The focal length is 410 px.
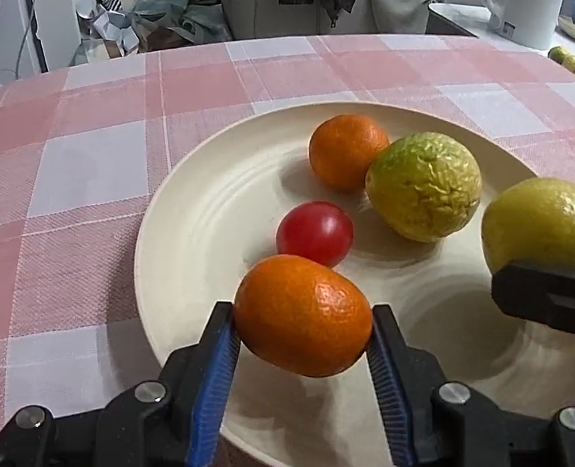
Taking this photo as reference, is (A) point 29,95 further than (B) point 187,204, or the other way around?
(A) point 29,95

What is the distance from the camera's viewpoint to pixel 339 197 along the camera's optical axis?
9.49 inches

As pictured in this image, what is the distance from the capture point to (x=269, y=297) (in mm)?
114

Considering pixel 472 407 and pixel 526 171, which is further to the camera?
pixel 526 171

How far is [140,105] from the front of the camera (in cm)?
32.0

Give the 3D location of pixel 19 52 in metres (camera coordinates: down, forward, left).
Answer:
(-0.672, 1.215, 1.040)

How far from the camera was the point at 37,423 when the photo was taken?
0.065 metres

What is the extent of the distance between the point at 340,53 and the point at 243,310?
36.0 cm

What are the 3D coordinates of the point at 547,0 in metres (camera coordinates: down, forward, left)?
(-0.534, 0.698, -0.602)

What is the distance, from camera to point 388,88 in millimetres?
352

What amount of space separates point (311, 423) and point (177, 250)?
0.339 feet

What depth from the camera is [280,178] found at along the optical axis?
24.9 centimetres

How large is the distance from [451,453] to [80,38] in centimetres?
173.0

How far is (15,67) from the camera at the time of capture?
124.6 centimetres

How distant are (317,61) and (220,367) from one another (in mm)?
353

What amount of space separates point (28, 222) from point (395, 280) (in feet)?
0.733

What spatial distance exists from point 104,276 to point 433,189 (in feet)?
0.565

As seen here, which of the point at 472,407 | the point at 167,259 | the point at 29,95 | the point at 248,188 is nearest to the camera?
the point at 472,407

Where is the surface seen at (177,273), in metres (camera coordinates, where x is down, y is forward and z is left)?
(0.019, 0.190, 0.052)

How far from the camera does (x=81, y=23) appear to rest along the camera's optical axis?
135.9 cm

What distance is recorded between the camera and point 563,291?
11.6 cm

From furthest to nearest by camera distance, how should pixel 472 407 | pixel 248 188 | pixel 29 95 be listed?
pixel 29 95 > pixel 248 188 > pixel 472 407

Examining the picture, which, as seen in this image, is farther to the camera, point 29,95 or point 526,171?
point 29,95
